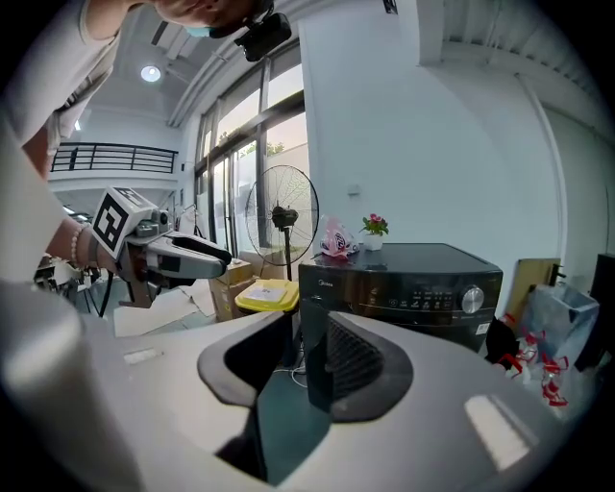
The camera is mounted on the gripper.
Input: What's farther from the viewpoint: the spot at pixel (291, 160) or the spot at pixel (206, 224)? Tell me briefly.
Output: The spot at pixel (206, 224) is further away.
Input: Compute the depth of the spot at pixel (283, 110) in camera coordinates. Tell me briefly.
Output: Close to 5.1 ft.
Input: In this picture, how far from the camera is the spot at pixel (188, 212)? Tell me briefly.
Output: It's 8.9 ft away.
